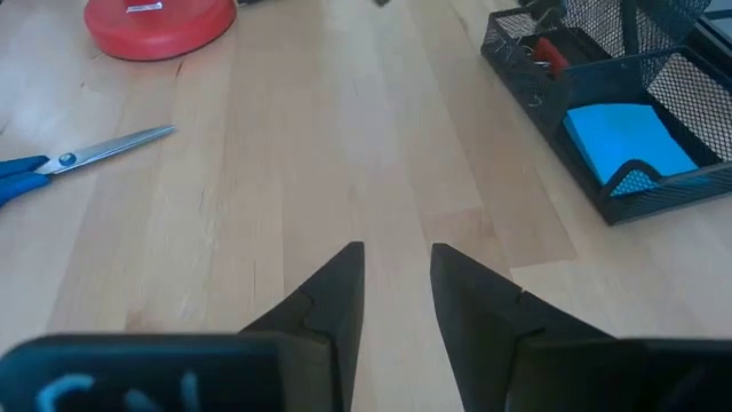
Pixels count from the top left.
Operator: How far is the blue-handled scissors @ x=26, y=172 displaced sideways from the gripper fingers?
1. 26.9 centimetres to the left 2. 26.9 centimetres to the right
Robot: 1.
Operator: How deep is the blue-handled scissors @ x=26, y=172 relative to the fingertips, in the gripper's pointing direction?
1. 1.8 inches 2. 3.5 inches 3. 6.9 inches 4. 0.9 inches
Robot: 3.
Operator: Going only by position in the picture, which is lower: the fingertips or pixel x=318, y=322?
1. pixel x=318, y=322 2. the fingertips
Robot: 1.
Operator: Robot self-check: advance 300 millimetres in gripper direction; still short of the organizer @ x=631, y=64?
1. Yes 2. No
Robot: 2.
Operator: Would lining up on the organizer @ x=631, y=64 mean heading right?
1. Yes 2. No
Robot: 1.
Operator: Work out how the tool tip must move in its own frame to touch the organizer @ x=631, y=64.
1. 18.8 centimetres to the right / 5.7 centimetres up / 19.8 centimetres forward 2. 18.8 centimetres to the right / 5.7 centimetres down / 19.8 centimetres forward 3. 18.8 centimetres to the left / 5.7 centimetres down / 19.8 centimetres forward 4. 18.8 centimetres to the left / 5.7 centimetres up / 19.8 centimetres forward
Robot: 1.
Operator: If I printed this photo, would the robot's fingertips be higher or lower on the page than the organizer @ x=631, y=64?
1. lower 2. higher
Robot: 1.
